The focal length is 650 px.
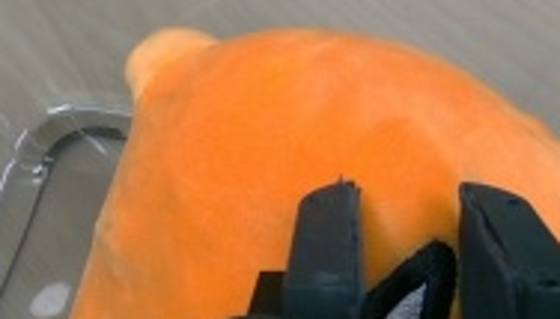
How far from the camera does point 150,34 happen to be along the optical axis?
274 millimetres

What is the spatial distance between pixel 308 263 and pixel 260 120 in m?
0.050

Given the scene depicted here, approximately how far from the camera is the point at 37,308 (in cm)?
22.9

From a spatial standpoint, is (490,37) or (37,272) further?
(490,37)

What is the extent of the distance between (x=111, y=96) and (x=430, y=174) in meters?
0.180

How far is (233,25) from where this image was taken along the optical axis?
274 millimetres

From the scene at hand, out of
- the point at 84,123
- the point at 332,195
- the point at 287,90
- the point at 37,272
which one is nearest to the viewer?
the point at 332,195

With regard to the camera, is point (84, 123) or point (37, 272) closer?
point (37, 272)

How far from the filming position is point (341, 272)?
0.077m

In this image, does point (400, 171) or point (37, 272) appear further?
point (37, 272)

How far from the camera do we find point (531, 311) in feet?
0.231

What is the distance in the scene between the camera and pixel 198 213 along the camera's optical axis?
4.57 inches

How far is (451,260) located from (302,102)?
4.5 cm

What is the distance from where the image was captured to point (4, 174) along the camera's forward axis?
0.826 feet

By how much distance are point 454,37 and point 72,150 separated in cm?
15.8

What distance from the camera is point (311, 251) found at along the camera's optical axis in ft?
0.273

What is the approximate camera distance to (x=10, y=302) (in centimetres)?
23.1

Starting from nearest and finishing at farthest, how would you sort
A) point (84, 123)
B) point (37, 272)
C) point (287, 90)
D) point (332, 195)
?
point (332, 195)
point (287, 90)
point (37, 272)
point (84, 123)

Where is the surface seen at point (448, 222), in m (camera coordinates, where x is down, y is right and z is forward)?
(0.010, 0.028, 0.105)

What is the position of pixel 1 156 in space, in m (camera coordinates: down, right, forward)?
(-0.001, -0.103, 0.255)

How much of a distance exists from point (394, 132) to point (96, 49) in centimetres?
18.6

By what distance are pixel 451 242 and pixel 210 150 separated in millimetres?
49

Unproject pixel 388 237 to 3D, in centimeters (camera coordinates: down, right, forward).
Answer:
(1.3, 1.8, 10.4)
